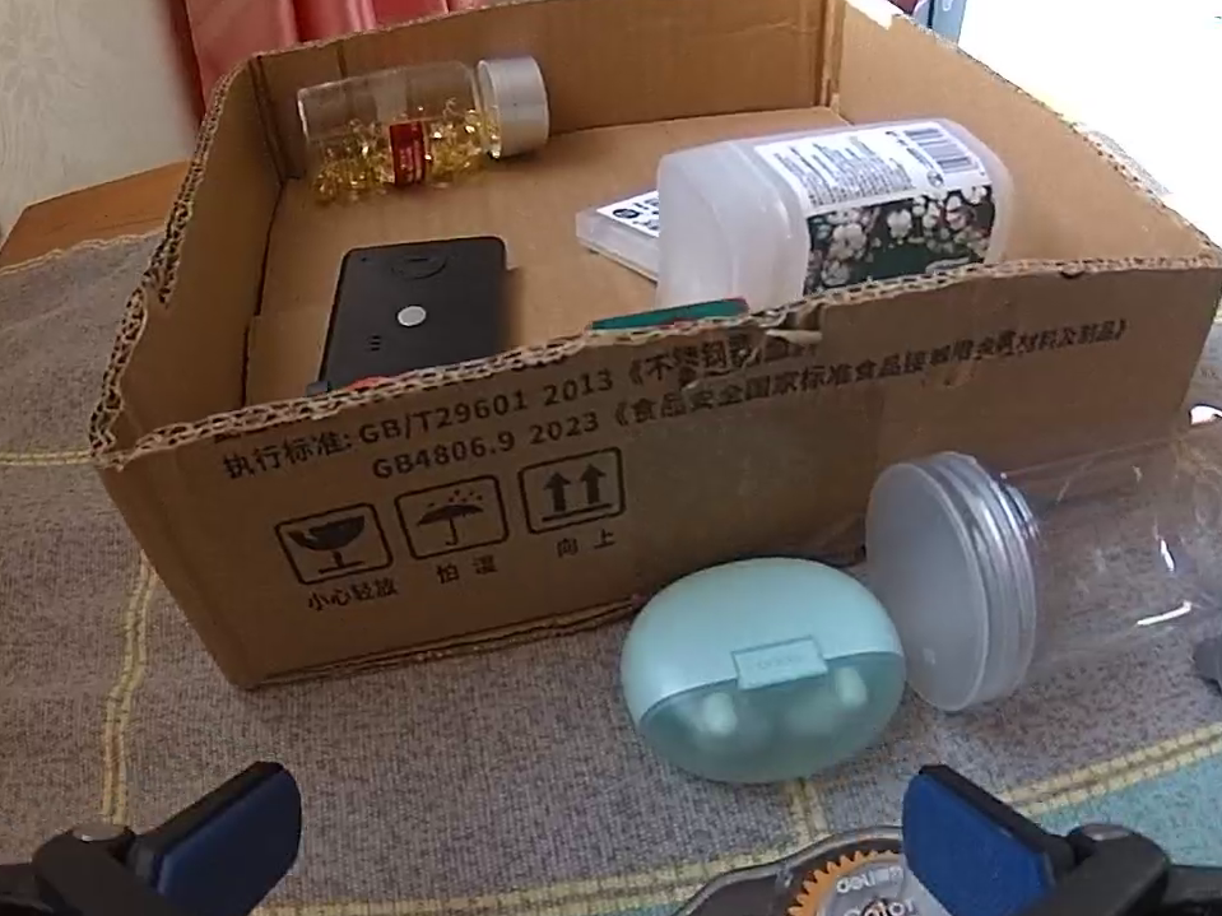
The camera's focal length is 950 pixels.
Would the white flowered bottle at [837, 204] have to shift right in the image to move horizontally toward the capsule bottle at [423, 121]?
no
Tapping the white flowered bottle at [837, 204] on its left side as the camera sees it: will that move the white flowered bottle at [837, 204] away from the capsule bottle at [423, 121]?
yes
